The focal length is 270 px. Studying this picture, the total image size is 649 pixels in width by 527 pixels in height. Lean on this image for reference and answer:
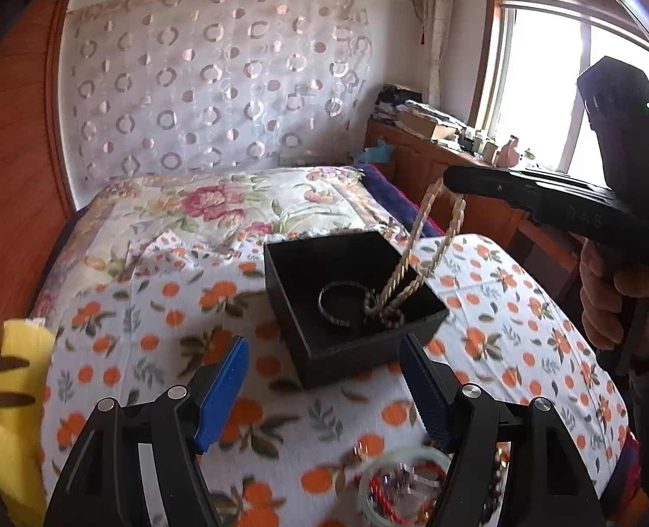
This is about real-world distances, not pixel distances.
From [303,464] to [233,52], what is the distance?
81.75 inches

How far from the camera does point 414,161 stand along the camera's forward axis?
1691 millimetres

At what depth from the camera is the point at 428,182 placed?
161.7cm

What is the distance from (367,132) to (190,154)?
145.4 cm

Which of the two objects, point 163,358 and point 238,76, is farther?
point 238,76

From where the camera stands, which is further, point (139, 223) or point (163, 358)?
point (139, 223)

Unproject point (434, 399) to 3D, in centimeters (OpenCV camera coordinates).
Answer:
(3.6, 4.4, 7.3)

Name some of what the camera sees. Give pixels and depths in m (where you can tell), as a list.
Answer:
- pearl necklace [416,253]
- black box [351,349]: 0.171 m

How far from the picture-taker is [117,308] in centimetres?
22.5

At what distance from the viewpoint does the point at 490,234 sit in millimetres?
1260

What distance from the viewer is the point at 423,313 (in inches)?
9.10

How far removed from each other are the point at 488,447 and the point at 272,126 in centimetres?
211.3

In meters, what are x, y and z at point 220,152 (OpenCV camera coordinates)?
(-0.775, -0.837, 1.767)

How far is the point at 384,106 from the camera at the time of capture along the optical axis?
1.903 metres

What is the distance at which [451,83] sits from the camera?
1.587m

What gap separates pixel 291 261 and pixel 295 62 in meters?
1.942

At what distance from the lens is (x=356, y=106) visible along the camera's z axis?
1907 mm

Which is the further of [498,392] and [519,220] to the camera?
[519,220]
